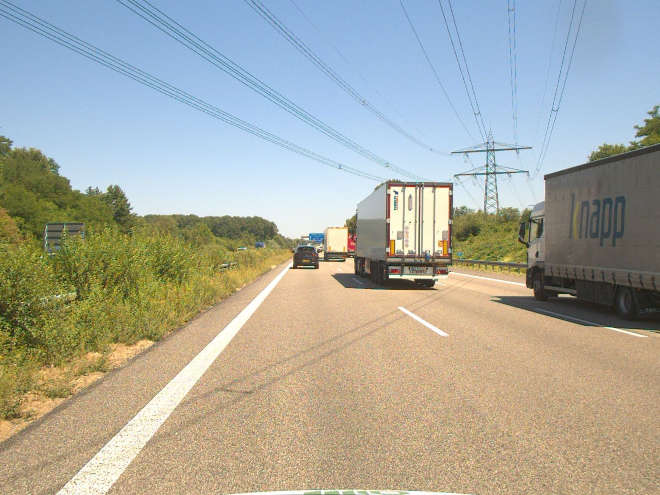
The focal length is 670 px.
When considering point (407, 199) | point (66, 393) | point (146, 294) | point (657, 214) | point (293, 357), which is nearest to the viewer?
point (66, 393)

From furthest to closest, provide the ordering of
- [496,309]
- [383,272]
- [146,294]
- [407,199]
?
[383,272], [407,199], [496,309], [146,294]

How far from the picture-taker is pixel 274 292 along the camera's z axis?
75.9 feet

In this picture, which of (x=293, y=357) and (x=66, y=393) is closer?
(x=66, y=393)

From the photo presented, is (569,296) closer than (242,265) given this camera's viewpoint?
Yes

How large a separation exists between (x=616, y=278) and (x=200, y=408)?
12563 millimetres

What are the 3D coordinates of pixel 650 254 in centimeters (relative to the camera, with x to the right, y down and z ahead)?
(690, 14, 1444)

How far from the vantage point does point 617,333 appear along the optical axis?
12.6 meters

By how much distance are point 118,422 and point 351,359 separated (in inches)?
158

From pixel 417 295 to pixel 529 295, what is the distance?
12.9 ft

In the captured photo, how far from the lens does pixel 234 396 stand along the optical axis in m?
6.84

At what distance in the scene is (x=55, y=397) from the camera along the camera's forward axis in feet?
22.0

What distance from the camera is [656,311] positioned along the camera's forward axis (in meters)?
14.3

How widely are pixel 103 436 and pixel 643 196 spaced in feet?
42.6

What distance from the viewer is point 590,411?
6.42m

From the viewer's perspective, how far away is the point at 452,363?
905 cm

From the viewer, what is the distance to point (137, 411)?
6.21 metres

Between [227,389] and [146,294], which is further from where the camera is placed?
[146,294]

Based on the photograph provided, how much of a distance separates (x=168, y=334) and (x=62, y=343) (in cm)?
287

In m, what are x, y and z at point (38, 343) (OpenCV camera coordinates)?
(-3.57, 1.12, 8.13)

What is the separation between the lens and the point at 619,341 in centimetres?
1147

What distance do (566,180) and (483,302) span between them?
13.3 ft

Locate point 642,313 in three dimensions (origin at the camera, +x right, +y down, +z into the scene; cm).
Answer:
(691, 139, 1481)
